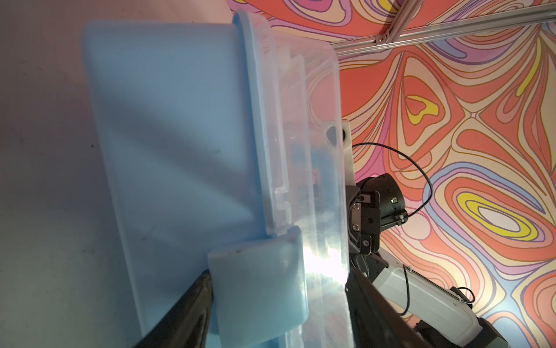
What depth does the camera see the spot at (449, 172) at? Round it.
Roughly 63 cm.
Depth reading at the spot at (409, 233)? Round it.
65 cm or so.
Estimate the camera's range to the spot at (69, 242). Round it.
It's 12 cm away.
